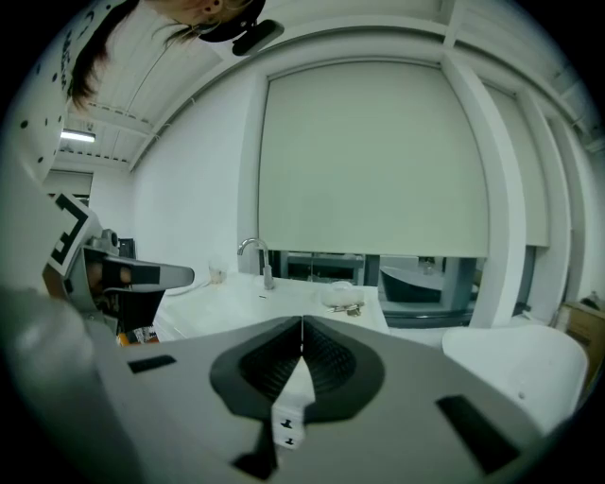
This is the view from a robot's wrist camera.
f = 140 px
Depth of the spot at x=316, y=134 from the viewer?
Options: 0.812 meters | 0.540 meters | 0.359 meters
0.812 meters
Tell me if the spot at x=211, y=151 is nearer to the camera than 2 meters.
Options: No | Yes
Yes
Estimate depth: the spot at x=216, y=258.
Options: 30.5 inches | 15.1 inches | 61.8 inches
30.5 inches
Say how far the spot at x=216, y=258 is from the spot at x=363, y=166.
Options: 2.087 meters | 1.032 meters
1.032 meters
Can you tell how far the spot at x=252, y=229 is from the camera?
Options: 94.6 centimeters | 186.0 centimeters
94.6 centimeters
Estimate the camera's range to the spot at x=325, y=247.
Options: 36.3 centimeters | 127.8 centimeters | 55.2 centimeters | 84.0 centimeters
84.0 centimeters
